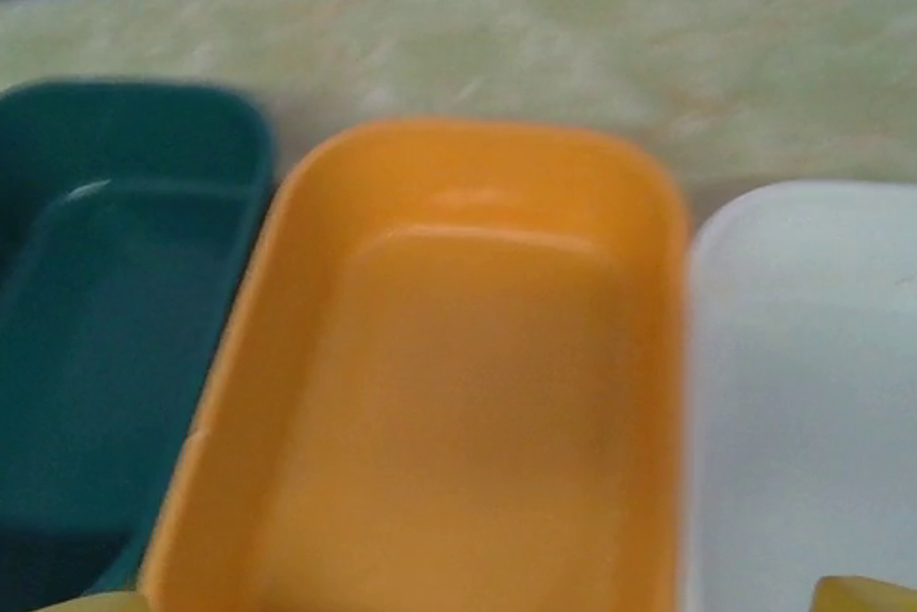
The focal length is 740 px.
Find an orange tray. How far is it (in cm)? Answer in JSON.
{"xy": [410, 567], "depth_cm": 28.6}
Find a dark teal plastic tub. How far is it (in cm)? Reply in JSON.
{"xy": [48, 279], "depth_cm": 36.8}
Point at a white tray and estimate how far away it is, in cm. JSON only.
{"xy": [881, 364], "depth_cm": 30.9}
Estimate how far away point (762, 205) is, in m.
0.285
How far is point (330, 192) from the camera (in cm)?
32.4
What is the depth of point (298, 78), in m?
0.429
